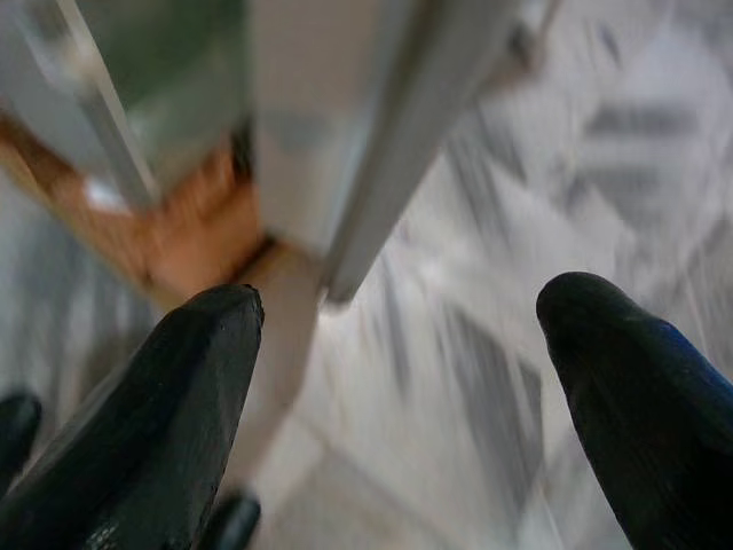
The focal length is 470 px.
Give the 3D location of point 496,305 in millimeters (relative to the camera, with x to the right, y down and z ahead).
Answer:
(236, 66, 847)

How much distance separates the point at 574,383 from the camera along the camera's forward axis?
0.09m

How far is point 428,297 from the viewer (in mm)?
823

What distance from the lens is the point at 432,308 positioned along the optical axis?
2.685 feet

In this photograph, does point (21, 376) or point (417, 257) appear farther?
point (417, 257)

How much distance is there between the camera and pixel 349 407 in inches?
28.64

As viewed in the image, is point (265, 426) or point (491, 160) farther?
point (491, 160)

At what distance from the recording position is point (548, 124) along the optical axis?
1.01 m

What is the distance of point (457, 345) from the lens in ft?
2.64

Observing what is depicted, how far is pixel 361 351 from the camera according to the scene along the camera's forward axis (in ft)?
2.50

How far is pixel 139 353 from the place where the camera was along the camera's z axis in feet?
0.24

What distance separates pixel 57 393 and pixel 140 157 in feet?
1.50

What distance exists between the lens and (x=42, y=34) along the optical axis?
0.922 ft

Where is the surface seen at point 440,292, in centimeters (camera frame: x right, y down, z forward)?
(13.1, 4.2, 83.2)

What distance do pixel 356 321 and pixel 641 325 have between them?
0.71m

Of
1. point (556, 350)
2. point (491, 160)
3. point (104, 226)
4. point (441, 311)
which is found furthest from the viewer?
point (491, 160)

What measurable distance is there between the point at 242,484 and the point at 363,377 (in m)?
0.23

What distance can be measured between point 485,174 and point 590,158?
10.42 inches

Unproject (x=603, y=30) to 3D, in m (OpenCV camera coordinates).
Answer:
(0.594, -0.603, 1.163)

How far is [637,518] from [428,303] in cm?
75.2

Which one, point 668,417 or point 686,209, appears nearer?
point 668,417

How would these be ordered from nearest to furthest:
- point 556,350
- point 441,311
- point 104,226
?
point 556,350 < point 104,226 < point 441,311

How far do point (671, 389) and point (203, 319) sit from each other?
0.07 meters
